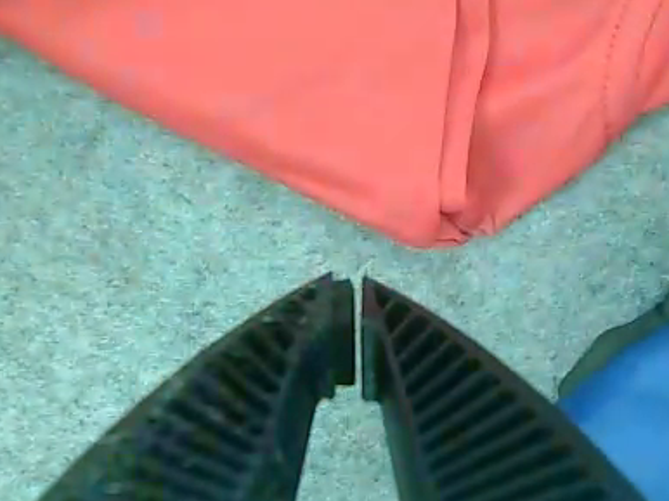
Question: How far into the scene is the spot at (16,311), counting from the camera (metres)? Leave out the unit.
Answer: 0.250

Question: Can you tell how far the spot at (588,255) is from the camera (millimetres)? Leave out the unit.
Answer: 234

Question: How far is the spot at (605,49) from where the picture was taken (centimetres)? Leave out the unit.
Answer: 18.9

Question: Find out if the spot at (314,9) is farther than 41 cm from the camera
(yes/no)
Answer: No

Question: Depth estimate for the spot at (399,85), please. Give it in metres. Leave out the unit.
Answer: 0.204

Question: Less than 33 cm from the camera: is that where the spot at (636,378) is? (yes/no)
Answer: Yes

